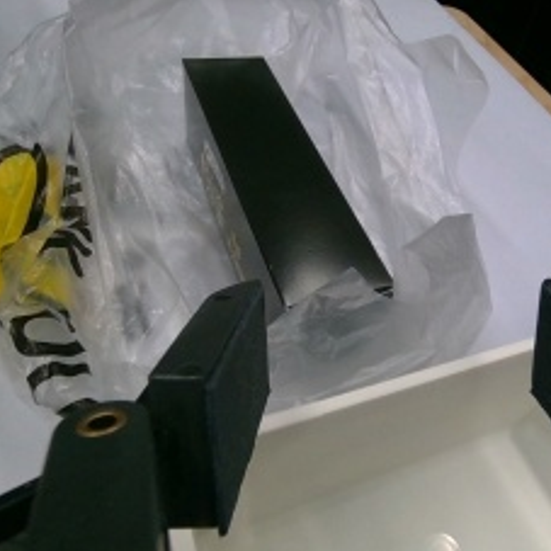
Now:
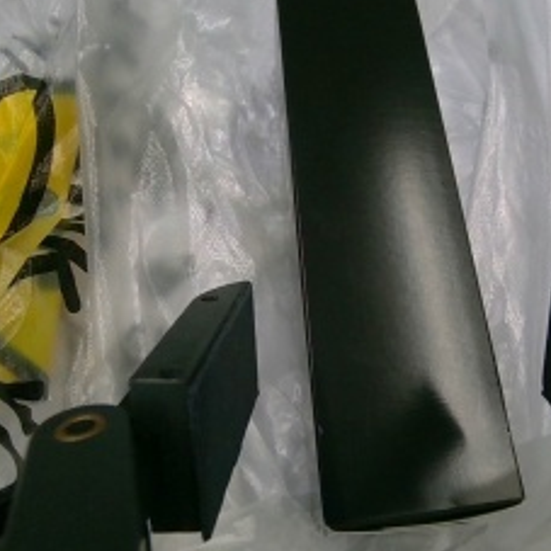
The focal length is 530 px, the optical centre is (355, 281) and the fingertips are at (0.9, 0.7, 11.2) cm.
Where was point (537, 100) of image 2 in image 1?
[360, 126]
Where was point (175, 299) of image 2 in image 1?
[148, 270]
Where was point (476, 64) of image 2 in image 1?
[319, 114]
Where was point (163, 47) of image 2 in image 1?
[114, 124]
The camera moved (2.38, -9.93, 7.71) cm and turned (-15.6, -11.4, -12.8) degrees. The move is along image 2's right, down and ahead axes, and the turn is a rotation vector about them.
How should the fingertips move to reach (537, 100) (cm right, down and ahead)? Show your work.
Match in image 1: (360, 126)
Lens distortion: small
With the camera's turn undone = (360, 126) rotated by (15.6, 11.4, 12.8) degrees = (533, -37)
Shift in y = -37 - 100 = -137 px
Pixels from centre = -37 - 281 = -318 px
Depth = (focal length * move down - pixels from centre * move ahead) / shift = (530 * (-9.93) - (-318) * 7.71) / (-137) = (-5262.9 - (-2451.78)) / (-137) = -2811.12 / (-137) = 20.5 cm
Right of the camera = (x - centre x) * depth / focal length = (537 - 355) * 20.5 / 530 = 7.0 cm
Down from the camera = (y - centre y) * depth / focal length = (100 - 281) * 20.5 / 530 = -7.0 cm
Offset = (right, down, depth) - fingertips = (7.0, -7.0, 20.5) - (0.9, 0.7, 11.2) = (6.1, -7.7, 9.3) cm
Between the fingers? no
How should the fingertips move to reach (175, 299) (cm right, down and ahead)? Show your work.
Match in image 1: (148, 270)
Lens distortion: small
With the camera's turn undone = (148, 270) rotated by (15.6, 11.4, 12.8) degrees = (278, 92)
Shift in y = 92 - 299 = -207 px
Pixels from centre = 92 - 281 = -189 px
Depth = (focal length * move down - pixels from centre * move ahead) / shift = (530 * (-9.93) - (-189) * 7.71) / (-207) = (-5262.9 - (-1457.19)) / (-207) = -3805.71 / (-207) = 18.4 cm
Right of the camera = (x - centre x) * depth / focal length = (175 - 355) * 18.4 / 530 = -6.2 cm
Down from the camera = (y - centre y) * depth / focal length = (299 - 281) * 18.4 / 530 = 0.6 cm
Offset = (right, down, depth) - fingertips = (-6.2, 0.6, 18.4) - (0.9, 0.7, 11.2) = (-7.1, -0.1, 7.2) cm
Between the fingers? no
